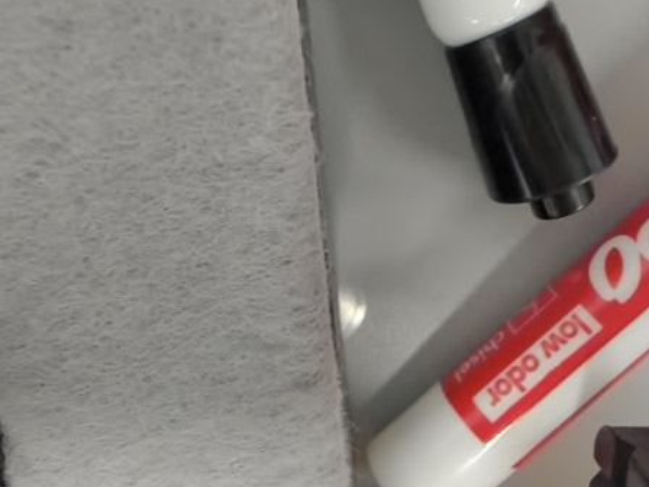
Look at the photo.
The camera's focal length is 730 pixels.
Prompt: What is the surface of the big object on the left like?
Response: It has a fuzzy, fibrous texture like felt.

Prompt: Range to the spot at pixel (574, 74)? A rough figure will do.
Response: 100 millimetres.

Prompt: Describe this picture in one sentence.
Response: A close-up shows a grey felt-like block beside a white marker with a black end and another white marker with a red label, all on a grey surface.

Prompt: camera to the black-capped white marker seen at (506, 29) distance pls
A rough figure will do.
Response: 96 millimetres.

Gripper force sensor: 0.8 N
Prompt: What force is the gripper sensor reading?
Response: 0.8 N

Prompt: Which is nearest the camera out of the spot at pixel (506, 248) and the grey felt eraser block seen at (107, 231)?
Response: The grey felt eraser block seen at (107, 231).

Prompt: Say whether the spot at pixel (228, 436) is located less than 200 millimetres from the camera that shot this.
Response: Yes.

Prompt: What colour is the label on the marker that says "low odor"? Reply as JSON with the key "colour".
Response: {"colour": "red"}

